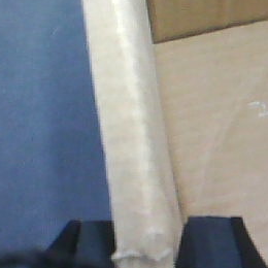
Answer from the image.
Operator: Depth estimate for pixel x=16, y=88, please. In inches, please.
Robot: 24.9 inches
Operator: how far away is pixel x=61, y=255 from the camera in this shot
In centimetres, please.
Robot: 9.4 centimetres
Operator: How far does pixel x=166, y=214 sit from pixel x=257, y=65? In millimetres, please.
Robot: 238 millimetres
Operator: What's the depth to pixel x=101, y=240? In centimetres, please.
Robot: 10.3 centimetres
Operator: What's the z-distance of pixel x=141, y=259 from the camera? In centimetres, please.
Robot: 9.3 centimetres
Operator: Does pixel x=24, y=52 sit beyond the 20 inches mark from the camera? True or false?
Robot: True
